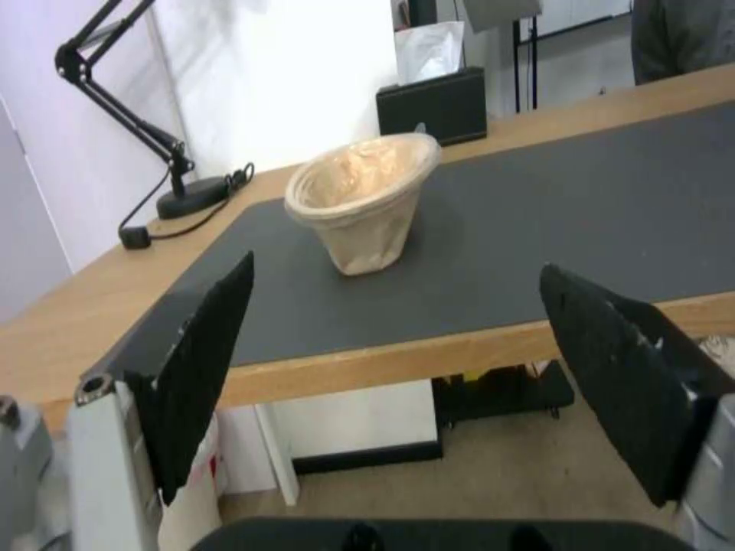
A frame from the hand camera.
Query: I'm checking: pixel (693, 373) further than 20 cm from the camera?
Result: no
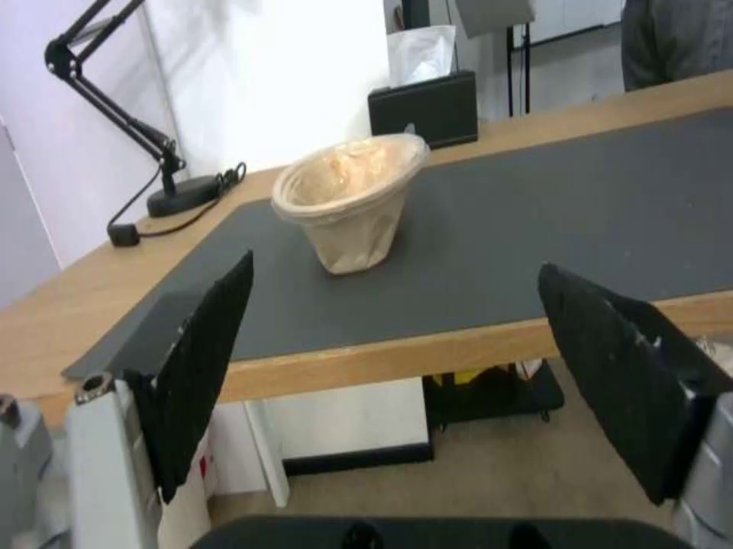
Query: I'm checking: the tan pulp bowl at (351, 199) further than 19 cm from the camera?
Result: yes
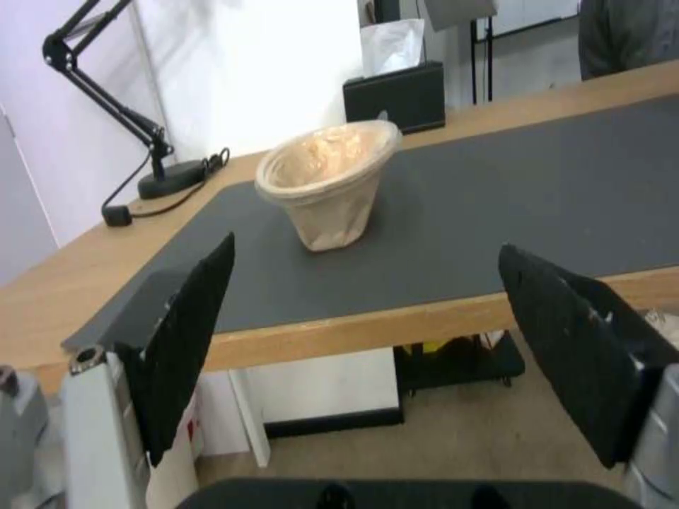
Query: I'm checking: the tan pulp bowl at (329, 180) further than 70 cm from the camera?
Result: no
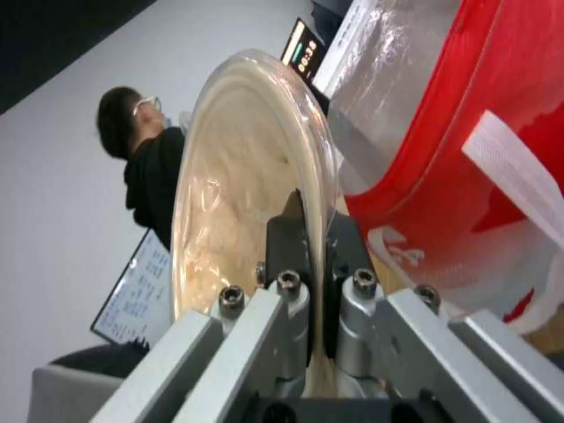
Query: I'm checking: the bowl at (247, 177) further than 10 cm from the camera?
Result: yes
